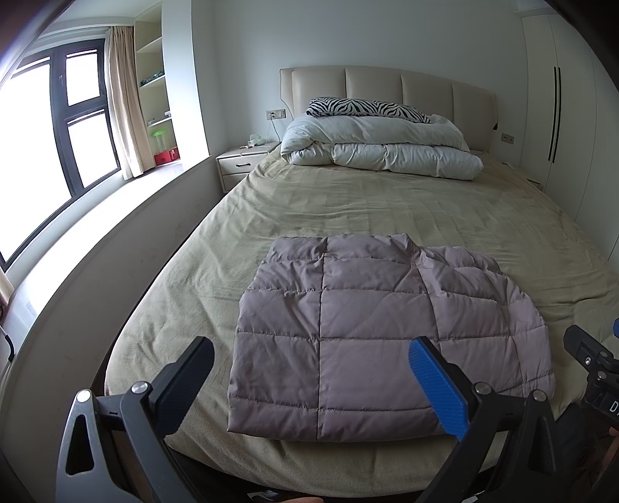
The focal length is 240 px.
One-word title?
Bedroom

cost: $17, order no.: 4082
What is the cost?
The cost is $17.

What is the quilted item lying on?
It is lying on a beige sheet.

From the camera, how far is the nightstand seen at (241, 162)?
The distance from the camera to the nightstand seen at (241, 162) is 167 cm.

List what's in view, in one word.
Furnishings

